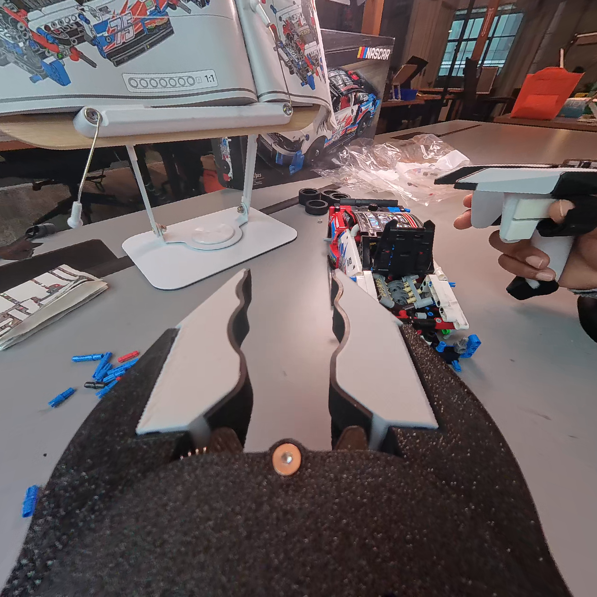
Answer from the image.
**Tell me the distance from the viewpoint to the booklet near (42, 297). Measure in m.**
~0.267 meters.

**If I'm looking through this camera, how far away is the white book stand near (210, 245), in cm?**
~35.9 centimeters.

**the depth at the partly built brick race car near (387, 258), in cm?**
~24.1 centimeters.

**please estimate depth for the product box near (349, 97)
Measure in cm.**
~56.1 centimeters.

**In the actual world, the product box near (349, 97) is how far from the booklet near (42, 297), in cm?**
~66.2 centimeters.

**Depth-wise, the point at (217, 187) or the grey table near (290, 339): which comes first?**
The grey table near (290, 339).

